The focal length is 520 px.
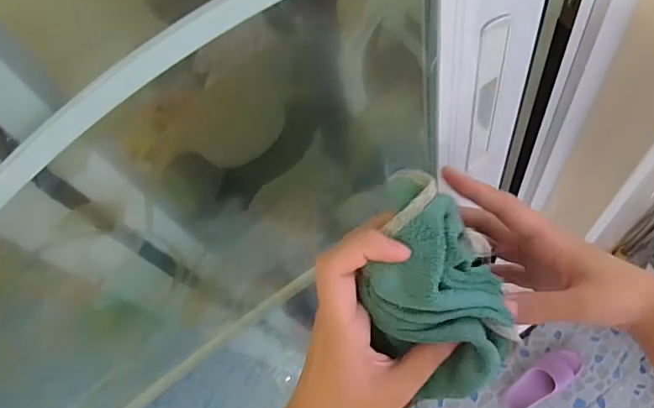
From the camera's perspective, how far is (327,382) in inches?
10.19

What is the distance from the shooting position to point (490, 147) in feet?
1.48

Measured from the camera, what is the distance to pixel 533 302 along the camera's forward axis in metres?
0.28

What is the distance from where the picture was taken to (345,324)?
0.25 metres

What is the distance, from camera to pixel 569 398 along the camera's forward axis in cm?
122.4

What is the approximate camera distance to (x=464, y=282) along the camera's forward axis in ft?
0.85

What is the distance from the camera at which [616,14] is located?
0.36 m

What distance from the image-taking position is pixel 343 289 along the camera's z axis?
24.8cm
